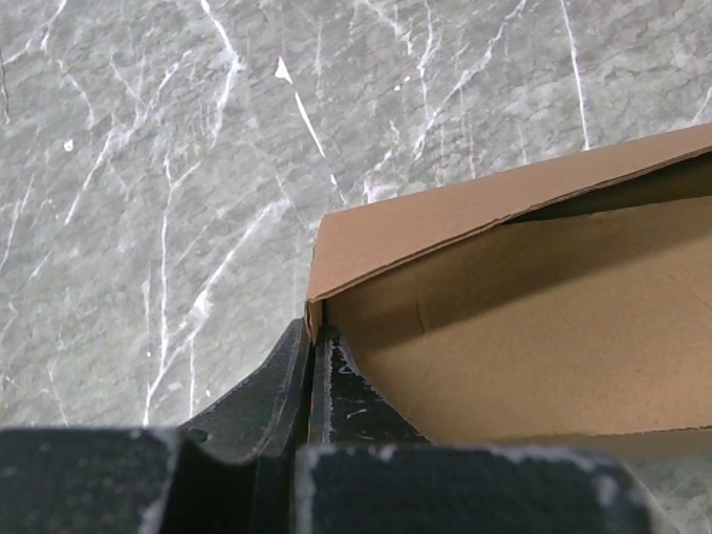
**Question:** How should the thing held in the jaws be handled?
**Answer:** Grip its thin wall firmly enough to hold it but gently enough not to crush or tear it, and lift it slowly.

**Question:** the point at (495, 352) further from lens than the point at (651, 37)
Yes or no?
**Answer:** no

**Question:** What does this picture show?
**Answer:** A black gripper is closed on the edge of an open brown cardboard box that rests on a grey marble-patterned surface with white veins.

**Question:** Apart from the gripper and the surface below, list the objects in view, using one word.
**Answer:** Box

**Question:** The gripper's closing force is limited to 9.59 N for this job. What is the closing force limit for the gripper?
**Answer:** The closing force limit is 9.59 N.

